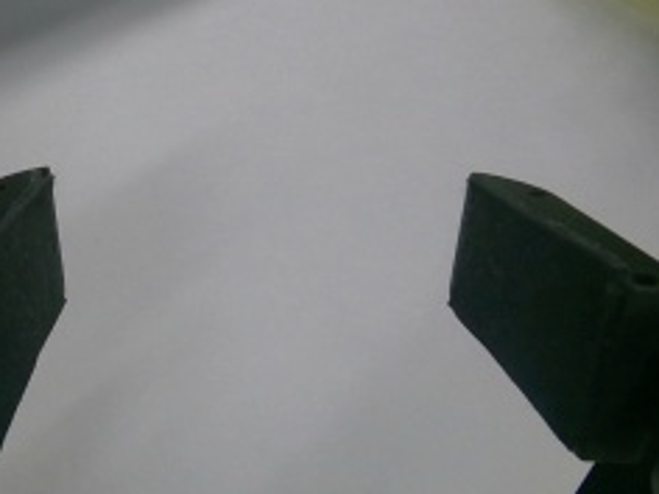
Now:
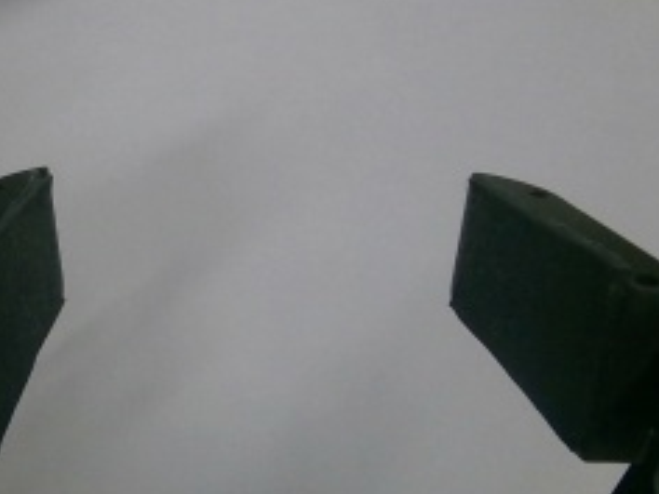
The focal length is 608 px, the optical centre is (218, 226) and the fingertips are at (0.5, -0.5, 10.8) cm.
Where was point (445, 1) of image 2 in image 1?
[402, 45]
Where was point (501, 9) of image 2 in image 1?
[453, 51]
